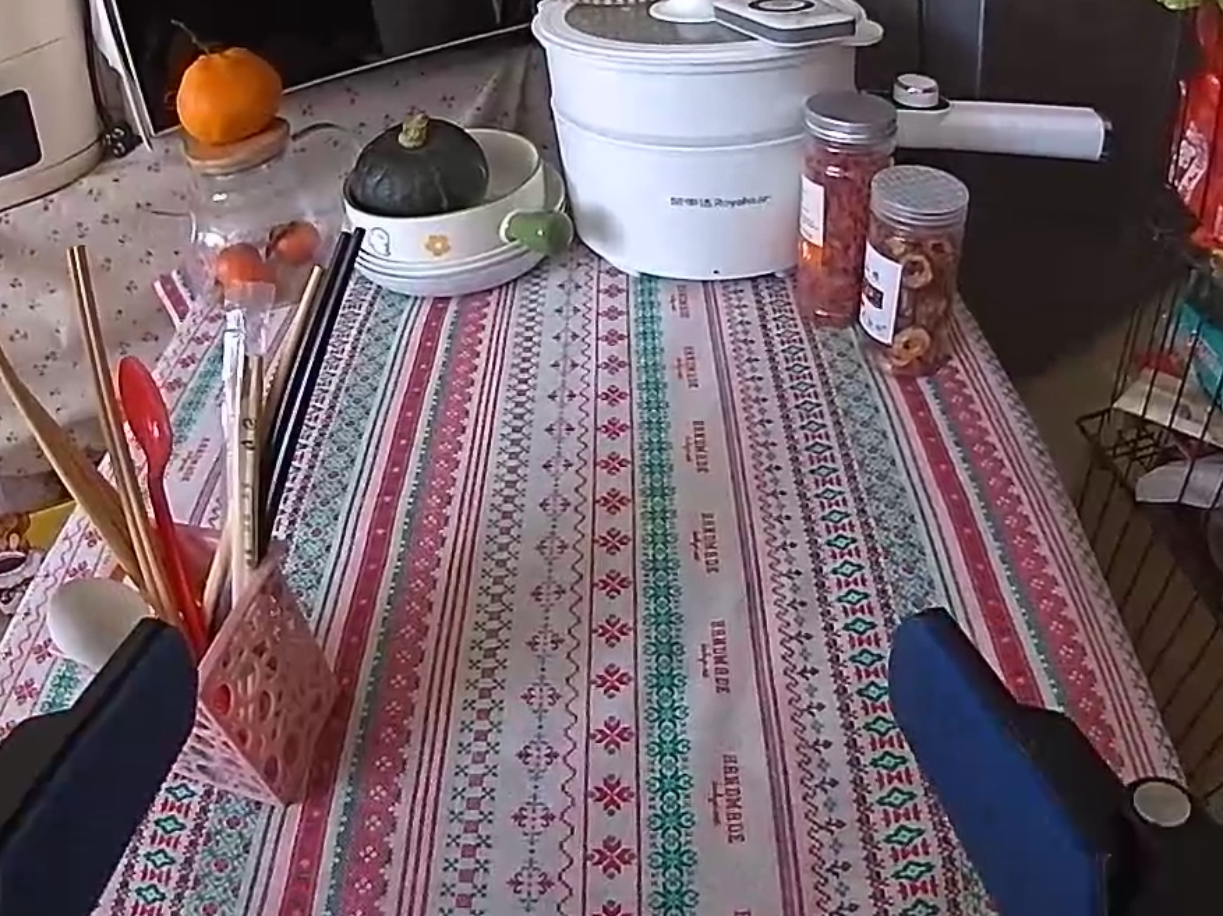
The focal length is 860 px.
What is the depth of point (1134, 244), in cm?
88.2
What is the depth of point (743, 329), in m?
0.551
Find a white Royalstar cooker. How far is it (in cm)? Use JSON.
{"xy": [679, 98], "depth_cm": 49.1}
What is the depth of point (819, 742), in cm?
32.0
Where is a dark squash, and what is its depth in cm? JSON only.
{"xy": [423, 168], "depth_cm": 58.1}
